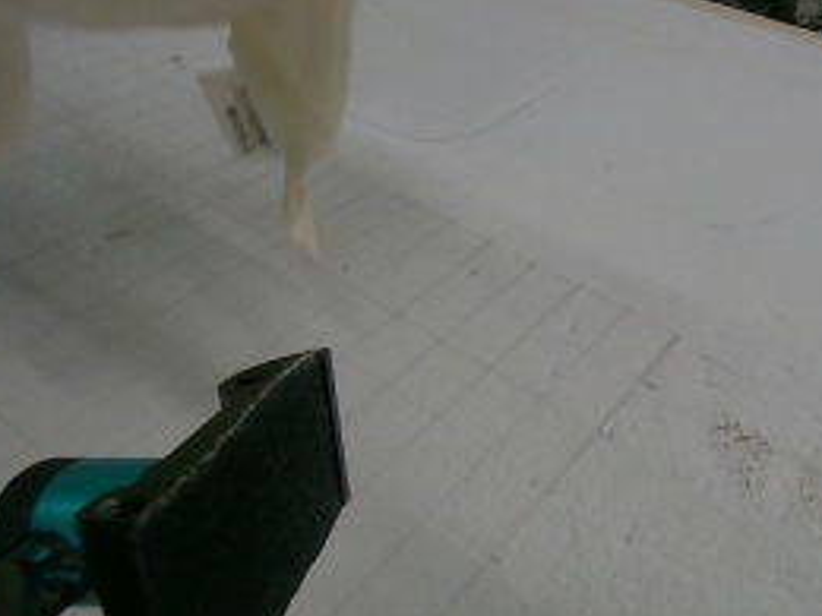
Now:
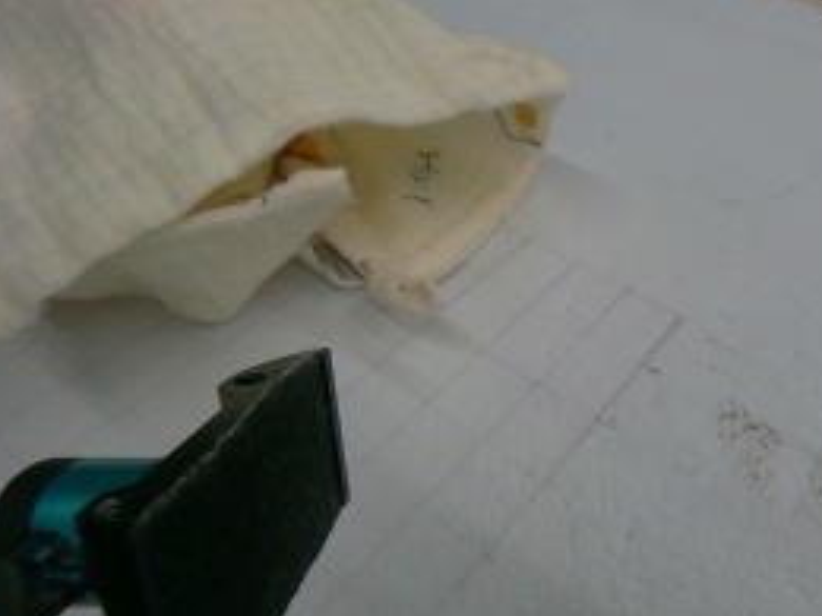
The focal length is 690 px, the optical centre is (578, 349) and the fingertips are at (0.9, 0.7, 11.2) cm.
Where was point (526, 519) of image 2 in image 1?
[530, 524]
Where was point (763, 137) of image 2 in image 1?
[755, 165]
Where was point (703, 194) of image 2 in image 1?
[697, 220]
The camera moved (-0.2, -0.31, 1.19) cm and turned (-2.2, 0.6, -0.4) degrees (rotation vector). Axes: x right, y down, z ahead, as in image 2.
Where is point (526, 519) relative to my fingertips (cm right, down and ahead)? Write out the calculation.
Match in image 1: (530, 524)
Lens distortion: small
With the camera's turn undone = (530, 524) rotated by (2.2, -0.6, 0.4) degrees = (522, 496)
Disparity in y = 496 − 519 = -23 px
Pixels from centre = 496 − 349 = 147 px
Depth = (focal length × move down − pixels from centre × move ahead) / disparity = (690 × (-0.31) − 147 × 1.19) / (-23) = (-213.9 − 174.93) / (-23) = -388.83 / (-23) = 16.9 cm
Right of the camera = (x − centre x) × depth / focal length = (526 − 578) × 16.9 / 690 = -1.3 cm
Down from the camera = (y − centre y) × depth / focal length = (519 − 349) × 16.9 / 690 = 4.2 cm
Offset = (right, down, depth) − fingertips = (-1.3, 4.2, 16.9) − (0.9, 0.7, 11.2) = (-2.2, 3.5, 5.7) cm
Is that point where the fingertips would close? no
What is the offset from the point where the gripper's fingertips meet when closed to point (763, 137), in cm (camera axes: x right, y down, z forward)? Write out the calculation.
Match in image 1: (755, 165)
Lens distortion: small, but the point shifts too little to triangulate reliably
Estimated depth ≈ 28.5 cm
Right of the camera = (x − centre x) × depth / focal length = (763 − 578) × 28.5 / 690 = 7.6 cm
Down from the camera = (y − centre y) × depth / focal length = (137 − 349) × 28.5 / 690 = -8.8 cm
Offset = (right, down, depth) − fingertips = (7.6, -8.8, 28.5) − (0.9, 0.7, 11.2) = (6.7, -9.5, 17.3) cm
Is that point where the fingertips would close? no
